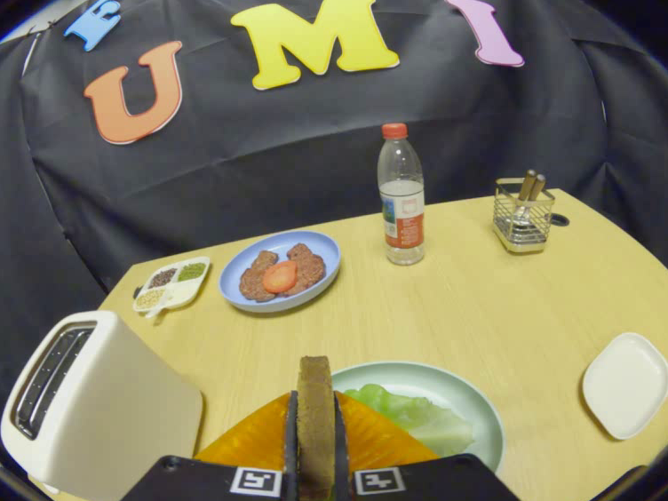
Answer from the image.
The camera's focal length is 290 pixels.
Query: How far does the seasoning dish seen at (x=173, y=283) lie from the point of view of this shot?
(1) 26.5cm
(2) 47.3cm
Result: 2
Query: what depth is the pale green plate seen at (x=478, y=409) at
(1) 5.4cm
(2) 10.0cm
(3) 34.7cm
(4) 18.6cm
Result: 4
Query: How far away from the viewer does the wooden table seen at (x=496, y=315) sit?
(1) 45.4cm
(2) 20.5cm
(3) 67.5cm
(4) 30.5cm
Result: 4
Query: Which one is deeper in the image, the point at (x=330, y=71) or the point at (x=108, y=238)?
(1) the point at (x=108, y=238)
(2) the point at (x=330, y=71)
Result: 1
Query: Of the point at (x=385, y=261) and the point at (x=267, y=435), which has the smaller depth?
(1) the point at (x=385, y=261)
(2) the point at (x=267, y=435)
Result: 2
